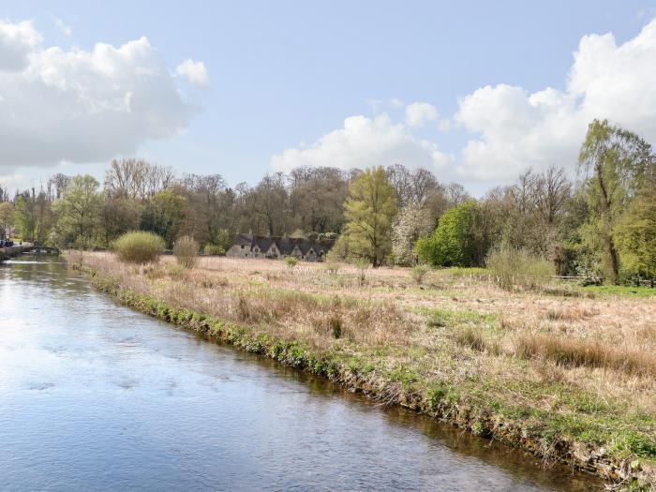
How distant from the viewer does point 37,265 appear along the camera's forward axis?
53.5 m

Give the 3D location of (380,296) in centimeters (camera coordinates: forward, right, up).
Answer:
(2634, 249, -242)

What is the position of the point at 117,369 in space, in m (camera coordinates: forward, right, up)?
(14.50, -5.54, -3.26)

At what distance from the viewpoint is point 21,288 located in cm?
3212

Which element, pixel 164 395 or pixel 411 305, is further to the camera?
pixel 411 305

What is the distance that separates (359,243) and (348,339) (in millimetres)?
42745

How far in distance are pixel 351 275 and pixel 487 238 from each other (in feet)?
82.1

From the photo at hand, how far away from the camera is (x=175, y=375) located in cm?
1425

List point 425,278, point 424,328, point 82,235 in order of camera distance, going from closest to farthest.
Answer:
point 424,328 < point 425,278 < point 82,235

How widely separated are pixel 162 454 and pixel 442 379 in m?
5.99

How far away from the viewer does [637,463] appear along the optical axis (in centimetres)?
796

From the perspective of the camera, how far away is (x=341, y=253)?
60.6 metres

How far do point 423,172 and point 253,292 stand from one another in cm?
6033

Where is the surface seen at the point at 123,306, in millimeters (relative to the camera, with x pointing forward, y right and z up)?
(27000, -10045, -2988)

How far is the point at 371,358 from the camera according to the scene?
14102 millimetres

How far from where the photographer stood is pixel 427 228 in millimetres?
61250

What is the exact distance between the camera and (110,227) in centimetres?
7838

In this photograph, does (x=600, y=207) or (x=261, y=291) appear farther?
(x=600, y=207)

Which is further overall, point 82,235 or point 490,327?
point 82,235

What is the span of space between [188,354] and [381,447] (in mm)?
8881

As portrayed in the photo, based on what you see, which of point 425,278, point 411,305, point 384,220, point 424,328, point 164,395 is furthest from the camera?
point 384,220

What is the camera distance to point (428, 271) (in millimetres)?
38062

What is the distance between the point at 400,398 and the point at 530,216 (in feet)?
161
